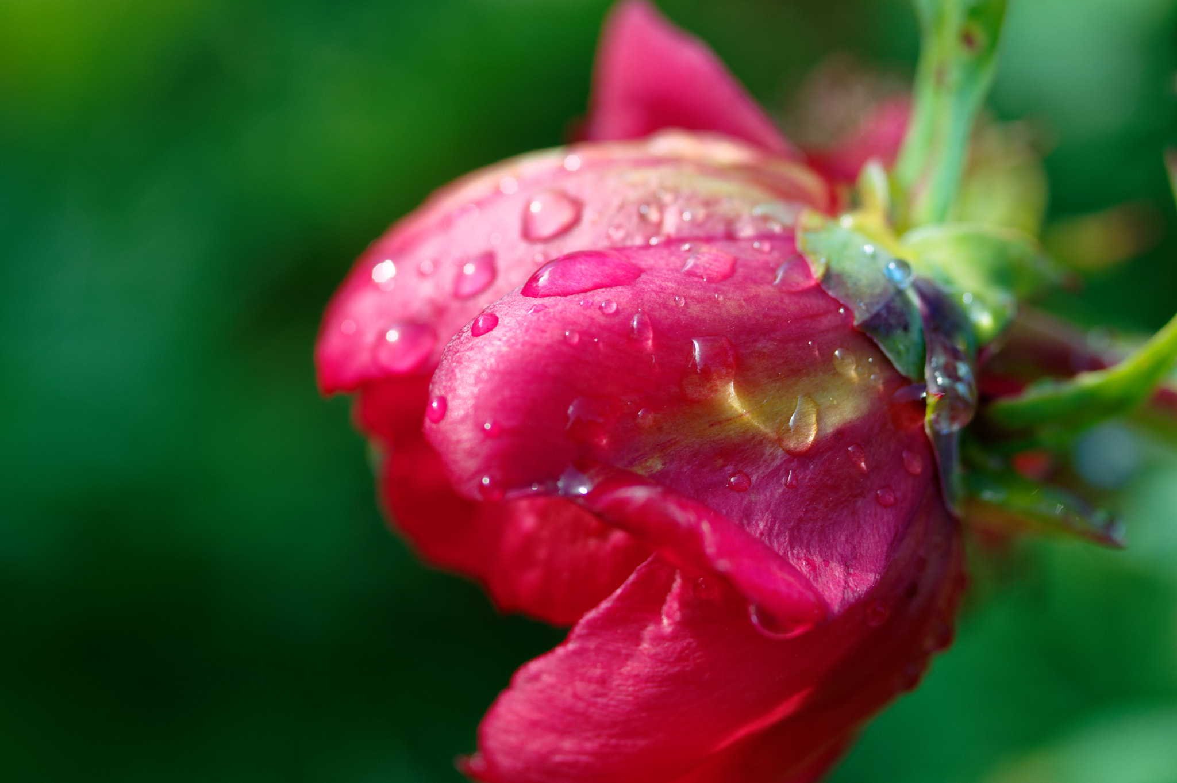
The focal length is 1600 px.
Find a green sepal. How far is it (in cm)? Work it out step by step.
Location: (866, 287)
Opposite edges: (806, 211), (923, 376)
Size in pixels = √((923 − 806)² + (376 − 211)²) = 202 px
Actual size ≈ 1.4 cm
Distance = focal length × actual size / size in pixels = 1600 × 1.4 / 202 = 11.1 cm
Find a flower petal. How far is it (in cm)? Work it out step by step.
Location: (542, 231)
Opposite edges: (323, 323), (799, 164)
Size in pixels = √((799 − 323)² + (323 − 164)²) = 502 px
Actual size ≈ 3.6 cm
Distance = focal length × actual size / size in pixels = 1600 × 3.6 / 502 = 11.5 cm
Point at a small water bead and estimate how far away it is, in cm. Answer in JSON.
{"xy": [580, 275], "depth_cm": 10.2}
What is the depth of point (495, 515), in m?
0.123
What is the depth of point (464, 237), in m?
0.114
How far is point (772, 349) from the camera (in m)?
0.104
